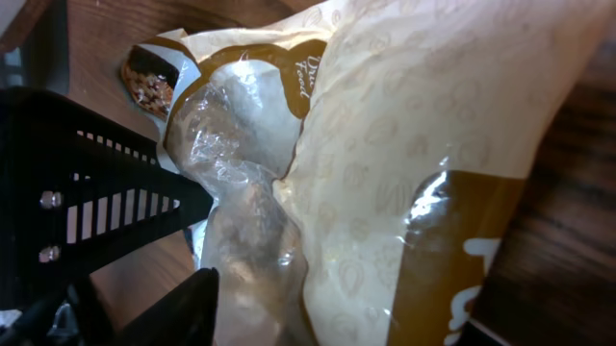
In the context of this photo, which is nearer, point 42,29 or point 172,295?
point 172,295

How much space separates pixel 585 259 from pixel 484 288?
0.025m

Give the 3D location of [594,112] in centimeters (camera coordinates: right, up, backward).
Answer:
(6.6, 1.3, -7.0)

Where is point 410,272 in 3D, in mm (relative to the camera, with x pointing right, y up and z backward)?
(23, -22, -68)

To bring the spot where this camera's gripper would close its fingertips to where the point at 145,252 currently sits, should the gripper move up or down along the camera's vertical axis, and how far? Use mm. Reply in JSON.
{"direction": "down", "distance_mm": 33}

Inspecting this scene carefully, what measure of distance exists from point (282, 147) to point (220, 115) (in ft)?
0.104

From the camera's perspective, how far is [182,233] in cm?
21.1

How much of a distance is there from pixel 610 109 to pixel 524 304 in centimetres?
5.2

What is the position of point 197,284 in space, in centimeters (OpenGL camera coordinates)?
(-2.8, -2.9, -8.1)

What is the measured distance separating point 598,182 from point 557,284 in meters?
0.027

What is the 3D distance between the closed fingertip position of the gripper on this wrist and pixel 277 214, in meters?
0.029

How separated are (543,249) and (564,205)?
12 mm

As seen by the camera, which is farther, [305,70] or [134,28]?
[134,28]

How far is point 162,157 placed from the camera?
0.486 ft

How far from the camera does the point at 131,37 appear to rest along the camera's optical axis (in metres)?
0.241

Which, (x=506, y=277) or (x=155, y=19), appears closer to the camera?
(x=506, y=277)

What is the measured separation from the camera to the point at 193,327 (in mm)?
77

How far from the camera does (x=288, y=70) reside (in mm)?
111

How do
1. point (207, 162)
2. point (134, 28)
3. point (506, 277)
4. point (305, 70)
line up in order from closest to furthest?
1. point (506, 277)
2. point (305, 70)
3. point (207, 162)
4. point (134, 28)

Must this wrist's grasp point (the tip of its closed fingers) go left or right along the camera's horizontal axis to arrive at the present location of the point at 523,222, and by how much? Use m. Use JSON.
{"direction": "right", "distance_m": 0.057}

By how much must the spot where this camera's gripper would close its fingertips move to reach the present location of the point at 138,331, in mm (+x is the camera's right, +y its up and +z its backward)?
(-31, 5, 36)

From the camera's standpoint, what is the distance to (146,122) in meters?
0.233

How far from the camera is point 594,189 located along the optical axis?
2.80 inches

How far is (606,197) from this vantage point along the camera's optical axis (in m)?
0.070

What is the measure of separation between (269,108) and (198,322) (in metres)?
0.074

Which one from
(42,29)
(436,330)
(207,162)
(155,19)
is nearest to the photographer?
(436,330)

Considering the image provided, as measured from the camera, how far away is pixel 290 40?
0.376ft
